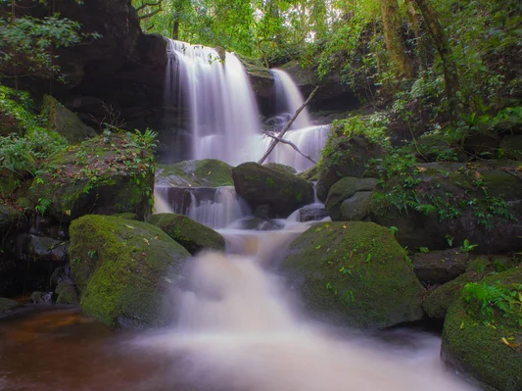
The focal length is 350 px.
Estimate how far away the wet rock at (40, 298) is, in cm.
537.9
